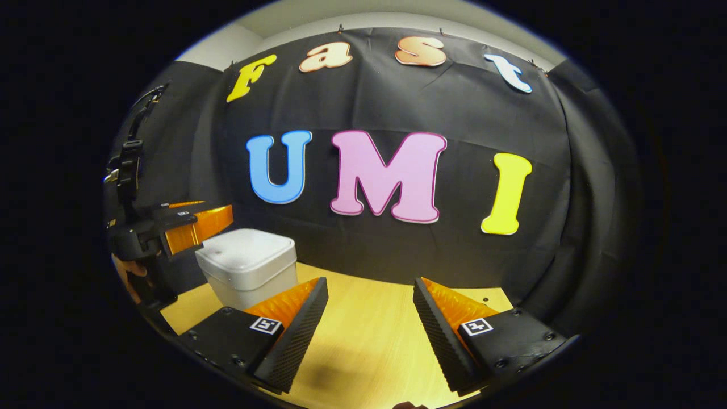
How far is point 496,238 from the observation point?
501mm

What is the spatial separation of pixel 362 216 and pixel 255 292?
40.2 centimetres

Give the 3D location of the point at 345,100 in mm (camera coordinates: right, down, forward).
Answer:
(-75, -412, 489)

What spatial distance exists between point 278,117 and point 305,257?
662 millimetres

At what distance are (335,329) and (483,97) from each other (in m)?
0.93

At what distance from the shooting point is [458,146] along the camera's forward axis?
1.484 ft

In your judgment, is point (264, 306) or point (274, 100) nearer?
point (264, 306)

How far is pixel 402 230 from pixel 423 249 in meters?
0.11

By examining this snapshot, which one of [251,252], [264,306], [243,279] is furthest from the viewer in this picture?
[251,252]

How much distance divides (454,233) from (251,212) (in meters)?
0.80

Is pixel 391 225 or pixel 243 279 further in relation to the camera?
pixel 391 225

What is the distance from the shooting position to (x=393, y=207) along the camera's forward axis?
0.54 metres

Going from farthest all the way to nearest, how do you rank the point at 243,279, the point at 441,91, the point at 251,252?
the point at 441,91 > the point at 251,252 > the point at 243,279

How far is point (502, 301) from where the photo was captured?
48.4cm

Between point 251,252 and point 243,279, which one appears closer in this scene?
point 243,279

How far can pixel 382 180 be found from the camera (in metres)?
0.52

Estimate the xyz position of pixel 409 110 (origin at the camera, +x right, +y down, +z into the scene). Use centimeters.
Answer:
(12.5, -34.3, 45.8)

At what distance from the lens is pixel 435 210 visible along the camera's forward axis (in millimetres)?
517

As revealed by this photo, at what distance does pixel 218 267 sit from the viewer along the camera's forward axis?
23.1 centimetres

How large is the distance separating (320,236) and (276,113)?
573 mm

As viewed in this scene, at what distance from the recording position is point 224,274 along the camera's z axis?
23.1 cm

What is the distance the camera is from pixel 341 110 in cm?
50.0

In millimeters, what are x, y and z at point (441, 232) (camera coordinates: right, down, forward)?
(234, 77, 538)
